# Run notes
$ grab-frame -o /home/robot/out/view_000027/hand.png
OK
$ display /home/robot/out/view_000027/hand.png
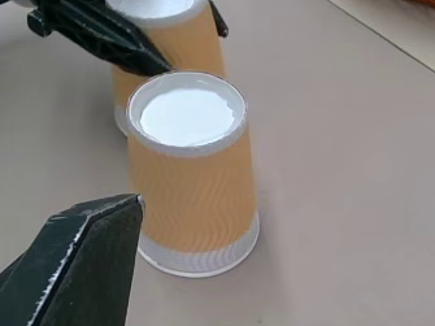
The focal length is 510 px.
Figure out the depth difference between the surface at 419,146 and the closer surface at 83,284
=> approx. 0.261 m
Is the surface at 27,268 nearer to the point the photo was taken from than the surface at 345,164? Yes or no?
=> yes
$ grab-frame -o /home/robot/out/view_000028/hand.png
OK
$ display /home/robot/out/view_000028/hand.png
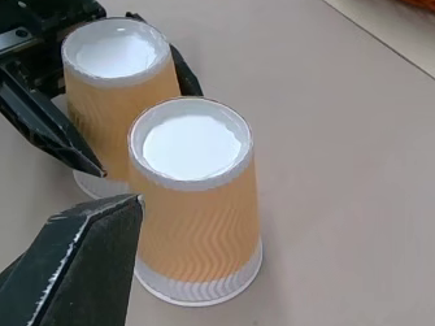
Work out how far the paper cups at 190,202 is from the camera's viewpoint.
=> approx. 0.214 m
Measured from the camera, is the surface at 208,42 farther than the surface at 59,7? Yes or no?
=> yes
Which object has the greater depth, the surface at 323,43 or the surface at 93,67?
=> the surface at 323,43
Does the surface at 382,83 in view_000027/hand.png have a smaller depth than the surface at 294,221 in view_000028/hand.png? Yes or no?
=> no
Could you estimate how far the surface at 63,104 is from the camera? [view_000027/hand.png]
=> approx. 0.349 m
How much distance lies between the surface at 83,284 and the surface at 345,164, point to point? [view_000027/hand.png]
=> approx. 0.269 m
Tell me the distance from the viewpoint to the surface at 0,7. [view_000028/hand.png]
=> approx. 0.285 m
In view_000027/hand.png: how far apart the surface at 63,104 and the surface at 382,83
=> approx. 0.227 m
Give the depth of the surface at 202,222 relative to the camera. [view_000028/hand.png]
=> approx. 0.223 m
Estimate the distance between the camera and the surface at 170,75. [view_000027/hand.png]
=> approx. 0.245 m
